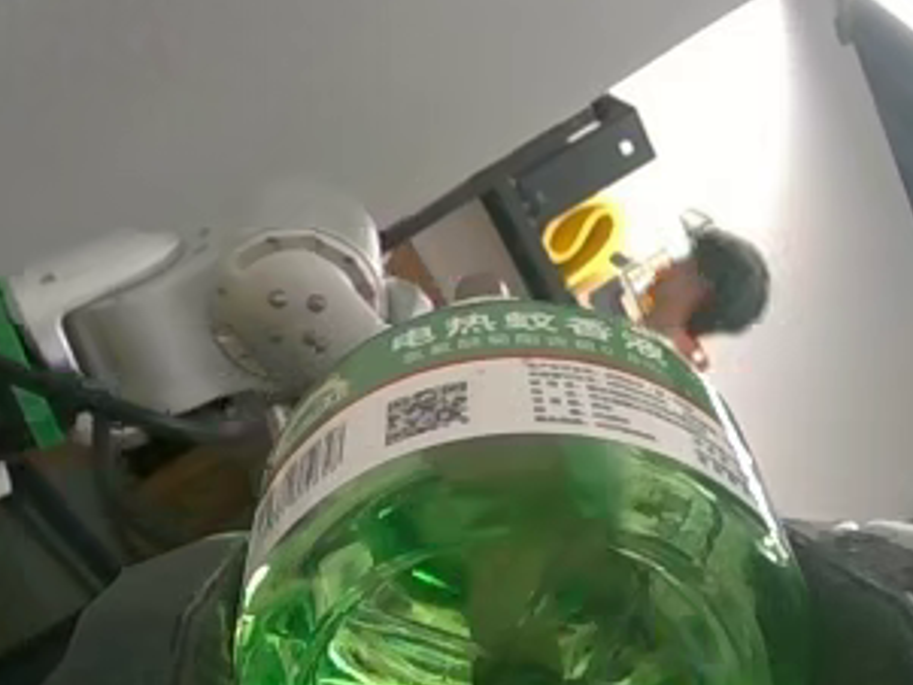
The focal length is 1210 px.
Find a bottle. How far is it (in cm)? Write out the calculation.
Pixel: (505, 650)
Opposite edges: (241, 594), (799, 594)
Size in the image = 799 - 241 = 558 px
True size ~ 4.0 cm
Depth = focal length * true size / size in the image = 1210 * 4.0 / 558 = 8.7 cm
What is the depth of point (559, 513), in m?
0.09
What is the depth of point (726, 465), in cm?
8.7
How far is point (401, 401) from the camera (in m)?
0.09
